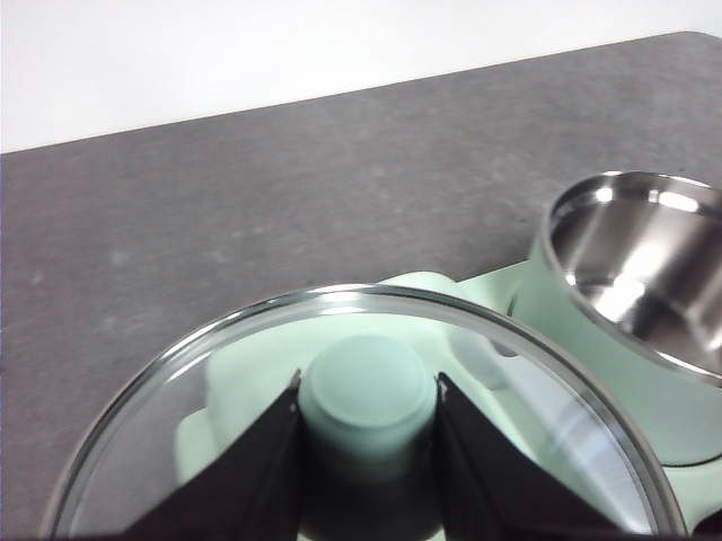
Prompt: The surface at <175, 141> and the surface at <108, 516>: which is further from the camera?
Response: the surface at <175, 141>

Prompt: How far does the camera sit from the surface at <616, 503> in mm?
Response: 151 mm

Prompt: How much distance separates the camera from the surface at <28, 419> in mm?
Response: 340 mm

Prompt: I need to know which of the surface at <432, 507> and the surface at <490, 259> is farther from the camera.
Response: the surface at <490, 259>

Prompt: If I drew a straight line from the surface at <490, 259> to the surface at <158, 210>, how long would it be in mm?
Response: 315 mm

